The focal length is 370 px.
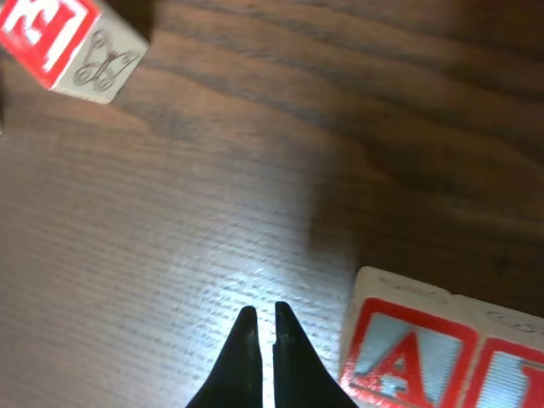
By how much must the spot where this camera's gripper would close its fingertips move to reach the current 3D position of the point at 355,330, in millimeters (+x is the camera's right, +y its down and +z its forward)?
(27, -1, 4)

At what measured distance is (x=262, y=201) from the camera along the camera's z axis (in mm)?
132

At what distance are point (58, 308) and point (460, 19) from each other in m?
0.185

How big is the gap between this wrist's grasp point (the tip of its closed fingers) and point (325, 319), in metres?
0.044

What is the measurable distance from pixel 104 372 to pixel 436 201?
0.147 m

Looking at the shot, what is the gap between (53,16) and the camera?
0.349 ft

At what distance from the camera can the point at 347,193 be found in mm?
126

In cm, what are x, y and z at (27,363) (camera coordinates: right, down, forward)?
(-11.0, 7.2, 16.0)

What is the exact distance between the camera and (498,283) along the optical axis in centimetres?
12.0

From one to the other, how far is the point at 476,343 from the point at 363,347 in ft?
0.090

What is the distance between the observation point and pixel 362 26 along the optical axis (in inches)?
4.71

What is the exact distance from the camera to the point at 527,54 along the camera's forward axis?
0.112 meters

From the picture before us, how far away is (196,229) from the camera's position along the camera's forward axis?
138 millimetres

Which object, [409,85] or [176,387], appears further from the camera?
[176,387]

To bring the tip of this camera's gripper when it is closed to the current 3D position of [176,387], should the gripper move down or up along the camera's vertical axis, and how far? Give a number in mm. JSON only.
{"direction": "down", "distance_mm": 40}

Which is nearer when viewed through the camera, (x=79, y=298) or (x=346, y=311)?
(x=346, y=311)

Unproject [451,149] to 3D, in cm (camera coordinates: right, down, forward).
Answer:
(5.7, -1.7, 11.9)

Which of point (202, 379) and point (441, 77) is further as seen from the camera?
point (202, 379)

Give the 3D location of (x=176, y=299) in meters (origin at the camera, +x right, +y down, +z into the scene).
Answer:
(-0.038, 0.038, 0.142)

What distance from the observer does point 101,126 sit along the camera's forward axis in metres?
0.141

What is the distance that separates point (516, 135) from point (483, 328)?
60 mm

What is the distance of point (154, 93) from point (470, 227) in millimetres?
119

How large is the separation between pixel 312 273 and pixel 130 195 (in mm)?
76

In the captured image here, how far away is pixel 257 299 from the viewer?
0.136m

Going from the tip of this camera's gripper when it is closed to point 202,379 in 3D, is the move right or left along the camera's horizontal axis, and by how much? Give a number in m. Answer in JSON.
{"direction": "left", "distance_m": 0.023}
